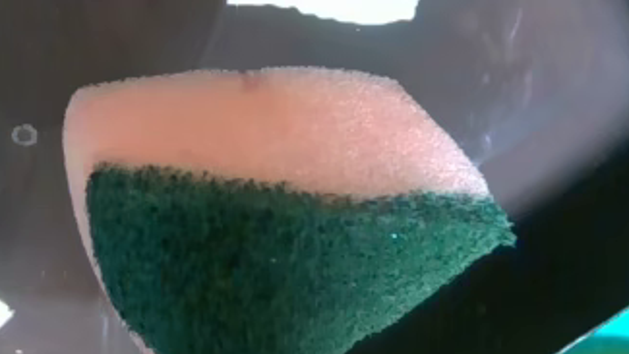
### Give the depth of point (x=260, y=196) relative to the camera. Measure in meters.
Roughly 0.068 m

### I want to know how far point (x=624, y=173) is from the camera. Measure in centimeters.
Roughly 19.3 cm

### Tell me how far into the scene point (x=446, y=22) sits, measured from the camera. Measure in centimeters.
Roughly 16.2 cm

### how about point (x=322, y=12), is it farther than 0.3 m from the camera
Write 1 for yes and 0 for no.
0

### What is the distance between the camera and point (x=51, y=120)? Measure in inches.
Roughly 5.6 in

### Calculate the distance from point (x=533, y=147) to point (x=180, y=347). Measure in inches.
Roughly 5.6 in

